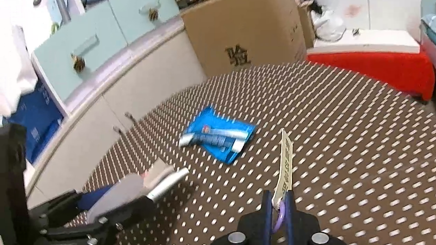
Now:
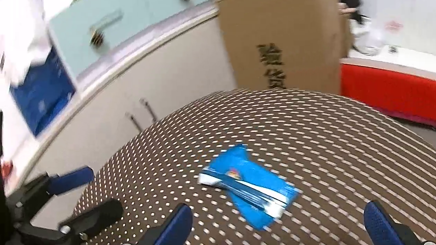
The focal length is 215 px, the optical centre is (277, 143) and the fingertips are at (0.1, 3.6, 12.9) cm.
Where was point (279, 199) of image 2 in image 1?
[241, 136]
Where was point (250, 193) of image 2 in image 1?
[218, 139]
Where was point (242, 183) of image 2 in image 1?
[212, 134]
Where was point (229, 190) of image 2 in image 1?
[202, 142]
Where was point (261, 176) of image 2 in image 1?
[227, 124]
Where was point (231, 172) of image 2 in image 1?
[203, 129]
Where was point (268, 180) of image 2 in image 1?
[232, 125]
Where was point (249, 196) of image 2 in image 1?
[217, 141]
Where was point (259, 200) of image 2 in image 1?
[224, 142]
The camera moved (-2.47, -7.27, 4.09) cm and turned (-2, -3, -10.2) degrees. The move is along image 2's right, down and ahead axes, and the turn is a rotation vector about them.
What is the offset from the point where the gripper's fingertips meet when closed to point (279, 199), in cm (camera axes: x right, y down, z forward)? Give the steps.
Match in image 1: (241, 136)
Lens distortion: small
Corrected for the turn = (241, 136) rotated by (2, 3, 10.2) degrees = (255, 123)
Shift in y = 123 - 199 = -76 px
Pixels from centre = 123 - 143 = -20 px
Depth = (focal length * move down - pixels from centre * move ahead) / shift = (215 * (-7.27) - (-20) * 4.09) / (-76) = (-1563.05 - (-81.8)) / (-76) = -1481.25 / (-76) = 19.5 cm
Right of the camera = (x - centre x) * depth / focal length = (279 - 277) * 19.5 / 215 = 0.2 cm
Down from the camera = (y - centre y) * depth / focal length = (199 - 143) * 19.5 / 215 = 5.1 cm
Offset = (right, down, depth) - fingertips = (0.2, 5.1, 19.5) - (0.1, 3.6, 12.9) = (0.1, 1.5, 6.6) cm
Is that point where the fingertips would close? no
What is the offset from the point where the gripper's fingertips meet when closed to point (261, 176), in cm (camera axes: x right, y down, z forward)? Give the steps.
Match in image 1: (227, 124)
Lens distortion: small
Corrected for the turn = (227, 124) rotated by (2, 3, 10.2) degrees = (243, 109)
Shift in y = 109 - 176 = -67 px
Pixels from centre = 109 - 143 = -34 px
Depth = (focal length * move down - pixels from centre * move ahead) / shift = (215 * (-7.27) - (-34) * 4.09) / (-67) = (-1563.05 - (-139.06)) / (-67) = -1423.99 / (-67) = 21.3 cm
Right of the camera = (x - centre x) * depth / focal length = (261 - 277) * 21.3 / 215 = -1.6 cm
Down from the camera = (y - centre y) * depth / focal length = (176 - 143) * 21.3 / 215 = 3.3 cm
Offset = (right, down, depth) - fingertips = (-1.6, 3.3, 21.3) - (0.1, 3.6, 12.9) = (-1.7, -0.3, 8.4) cm
Is that point where the fingertips would close? no
